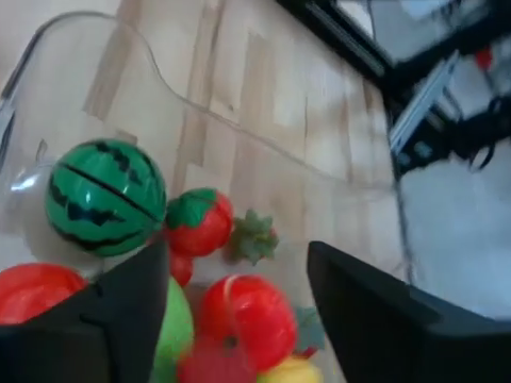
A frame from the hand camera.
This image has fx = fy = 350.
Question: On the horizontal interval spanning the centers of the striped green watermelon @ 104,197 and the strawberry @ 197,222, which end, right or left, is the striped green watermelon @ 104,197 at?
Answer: Left.

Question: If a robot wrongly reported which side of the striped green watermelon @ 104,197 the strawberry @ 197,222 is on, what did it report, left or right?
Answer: Left.

